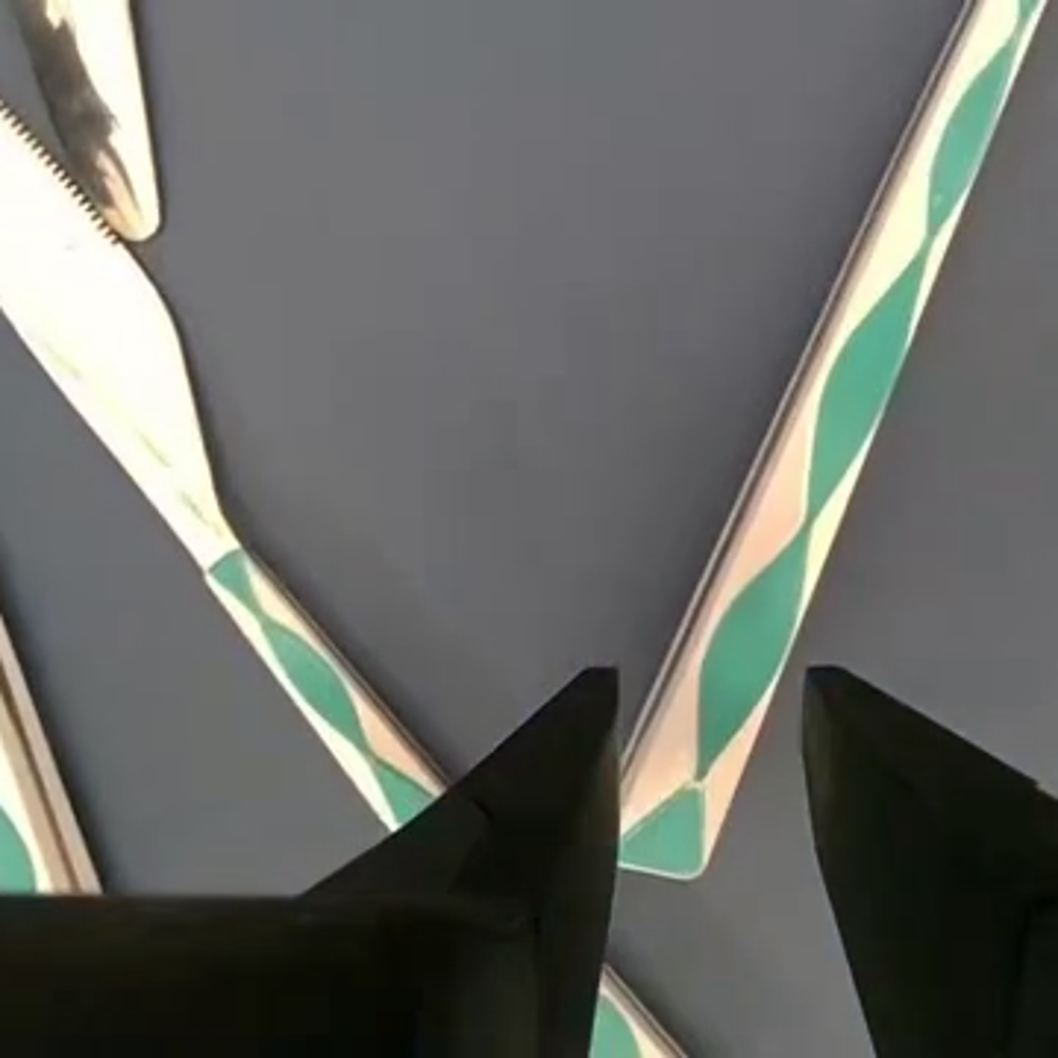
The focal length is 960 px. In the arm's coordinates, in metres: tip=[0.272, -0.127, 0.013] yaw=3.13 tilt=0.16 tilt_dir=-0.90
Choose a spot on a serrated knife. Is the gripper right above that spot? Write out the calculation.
Serrated knife: at (57, 265)
Spot straight below the gripper: (709, 661)
Offset right in the image ≈ -0.086 m
Offset up in the image ≈ 0.051 m
Image right, in the arm's axes = (cos(yaw), sin(yaw)) = (cos(3.13), sin(3.13)) = (-1.000, 0.012)
Image up, in the arm's axes = (-sin(yaw), cos(yaw)) = (-0.012, -1.000)
Move = offset right · image right + offset up · image up = -0.086 · (-1.000, 0.012) + 0.051 · (-0.012, -1.000) = (0.085, -0.052) m
New position = tip + move = (0.272, -0.127) + (0.085, -0.052) = (0.357, -0.179) m
Distance to move = √(0.085² + (-0.052)²) = 0.100 m
Lined up (within 0.02 m)? 0.100 ≥ 0.02, so no
